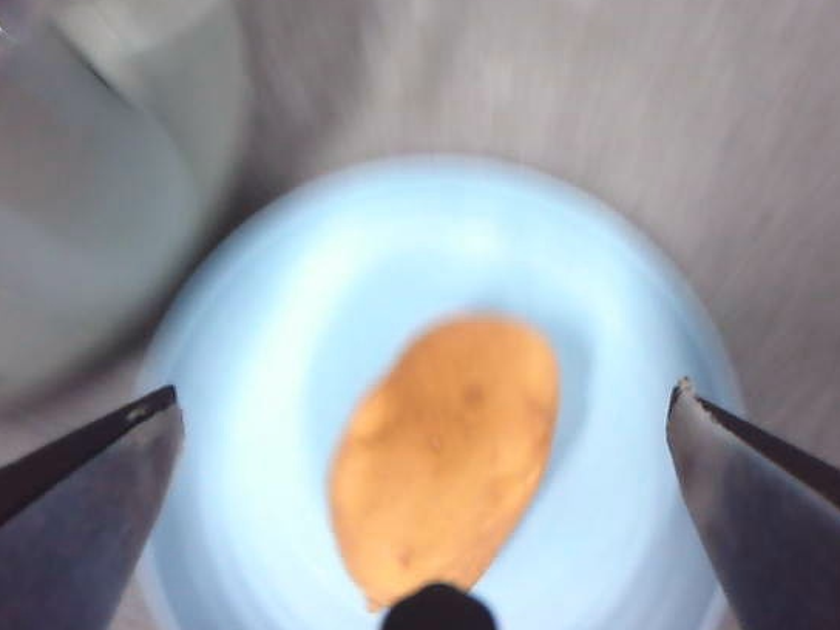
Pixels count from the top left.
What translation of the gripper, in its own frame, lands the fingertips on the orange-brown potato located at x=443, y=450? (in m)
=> 0.005 m to the right, 0.044 m down, 0.048 m forward
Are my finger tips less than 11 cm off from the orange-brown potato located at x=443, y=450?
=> yes
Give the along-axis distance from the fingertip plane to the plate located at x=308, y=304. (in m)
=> about 0.128 m
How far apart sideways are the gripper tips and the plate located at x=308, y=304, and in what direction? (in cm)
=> 4.5 cm to the left
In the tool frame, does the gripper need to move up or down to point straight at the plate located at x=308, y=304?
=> down
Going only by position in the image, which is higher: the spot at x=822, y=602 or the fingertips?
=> the fingertips
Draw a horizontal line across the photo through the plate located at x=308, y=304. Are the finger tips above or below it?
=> below
